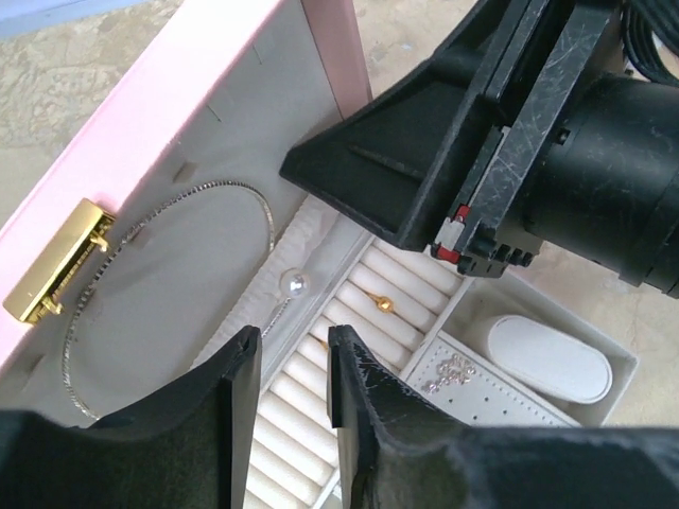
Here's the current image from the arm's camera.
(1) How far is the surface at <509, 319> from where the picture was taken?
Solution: 10.6 in
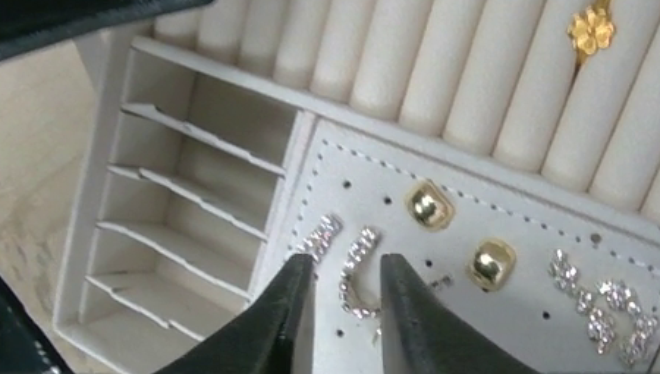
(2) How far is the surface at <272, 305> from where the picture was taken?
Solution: 4.2 in
